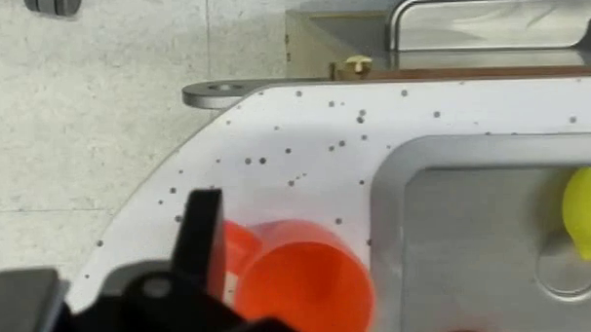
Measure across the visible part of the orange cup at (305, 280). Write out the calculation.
Actual span ≈ 5.2 cm
Endpoints: (251, 258), (372, 309)
Apparent span = √((372 − 251)² + (309 − 258)²) = 131 px
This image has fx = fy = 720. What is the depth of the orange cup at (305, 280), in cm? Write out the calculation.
Depth = focal length × actual span ÷ apparent span = 720 × 5.2 ÷ 131 = 28.6 cm
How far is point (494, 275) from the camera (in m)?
0.401
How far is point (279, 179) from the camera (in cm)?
31.8
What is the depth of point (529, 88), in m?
0.314
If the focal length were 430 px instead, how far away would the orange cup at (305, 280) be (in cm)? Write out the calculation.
Depth = focal length × actual span ÷ apparent span = 430 × 5.2 ÷ 131 = 17.1 cm
